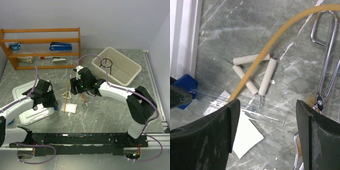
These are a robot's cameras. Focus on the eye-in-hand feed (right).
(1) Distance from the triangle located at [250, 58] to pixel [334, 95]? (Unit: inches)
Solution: The distance from pixel [334, 95] to the triangle located at [250, 58] is 5.0 inches.
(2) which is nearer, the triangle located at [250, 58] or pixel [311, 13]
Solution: From the camera's viewpoint, the closer of the triangle located at [250, 58] and pixel [311, 13] is pixel [311, 13].
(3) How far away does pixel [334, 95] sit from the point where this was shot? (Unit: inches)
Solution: The range from the camera to pixel [334, 95] is 7.6 inches.
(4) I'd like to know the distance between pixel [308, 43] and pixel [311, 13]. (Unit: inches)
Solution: Measured in 3D, the distance from pixel [308, 43] to pixel [311, 13] is 1.5 inches.
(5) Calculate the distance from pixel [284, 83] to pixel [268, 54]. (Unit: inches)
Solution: The vector from pixel [284, 83] to pixel [268, 54] has a length of 1.8 inches.
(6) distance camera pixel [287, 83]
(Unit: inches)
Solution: The camera is separated from pixel [287, 83] by 8.6 inches.
